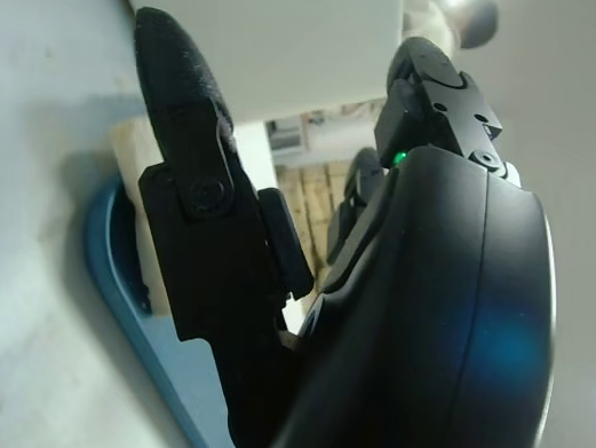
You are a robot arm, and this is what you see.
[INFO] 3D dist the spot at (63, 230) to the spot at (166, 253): 89 mm.
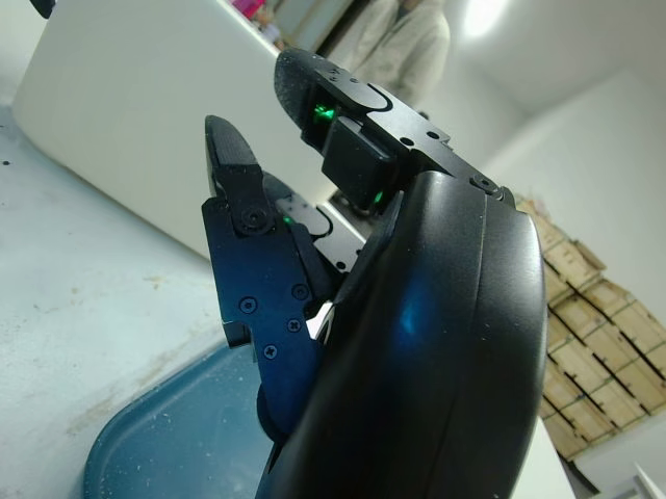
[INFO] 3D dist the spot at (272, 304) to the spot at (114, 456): 112 mm.
